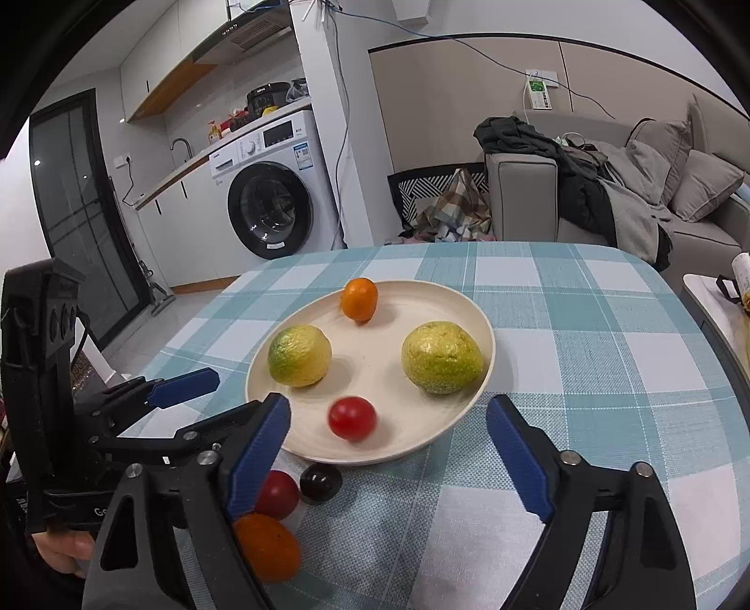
> I'm curious how wide the red tomato located at (352, 418) is. I need it in inches. Leave out the unit.
1.2
> If you measured from the camera, would the cream plate or the washing machine be closer?
cream plate
> Tell me the distance from the camera to the red tomato located at (352, 418). I need it in inches. Leave out the unit.
6.7
